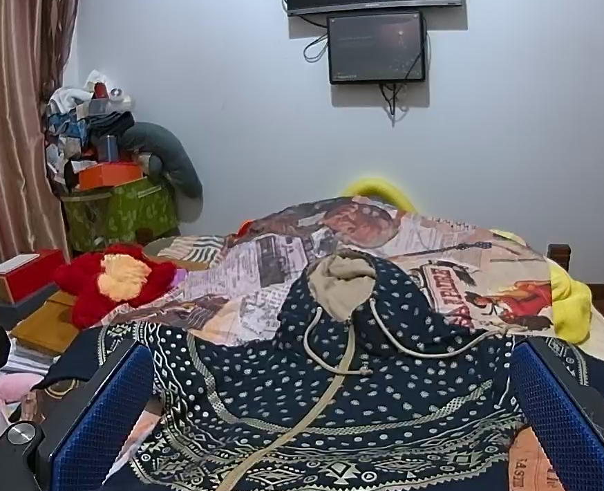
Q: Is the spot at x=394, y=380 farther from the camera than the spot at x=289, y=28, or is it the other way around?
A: The spot at x=289, y=28.
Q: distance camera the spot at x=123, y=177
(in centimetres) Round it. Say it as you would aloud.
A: One hundred seventy-six centimetres.
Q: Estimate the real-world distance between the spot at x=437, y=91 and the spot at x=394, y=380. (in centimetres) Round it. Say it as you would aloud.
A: One hundred forty-one centimetres.
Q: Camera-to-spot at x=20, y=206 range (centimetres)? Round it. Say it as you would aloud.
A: One hundred seventy centimetres.
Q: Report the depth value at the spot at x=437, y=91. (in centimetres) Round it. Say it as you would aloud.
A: One hundred sixty centimetres.
